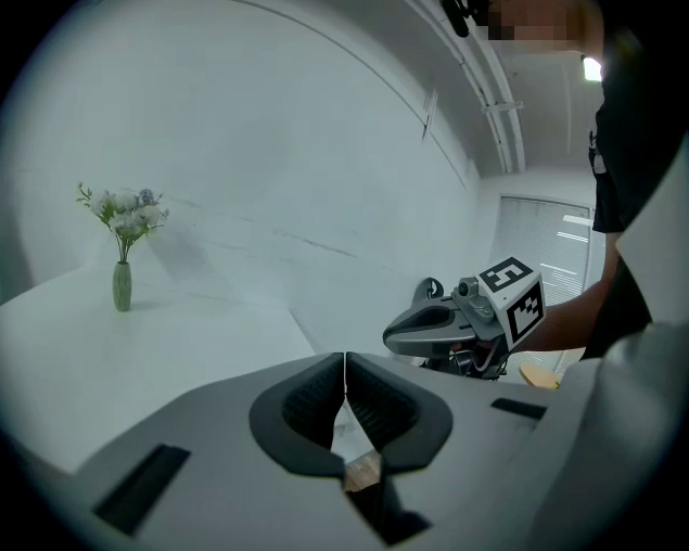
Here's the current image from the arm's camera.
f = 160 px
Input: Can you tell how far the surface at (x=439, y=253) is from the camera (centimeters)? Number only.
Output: 149.7
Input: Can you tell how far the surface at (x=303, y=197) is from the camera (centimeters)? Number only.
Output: 69.2
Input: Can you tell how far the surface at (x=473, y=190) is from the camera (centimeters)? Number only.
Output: 176.6
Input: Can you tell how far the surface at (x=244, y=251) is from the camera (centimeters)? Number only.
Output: 61.5
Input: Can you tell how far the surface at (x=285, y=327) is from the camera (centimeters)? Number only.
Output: 61.2
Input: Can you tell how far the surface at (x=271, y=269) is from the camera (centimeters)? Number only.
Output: 69.8
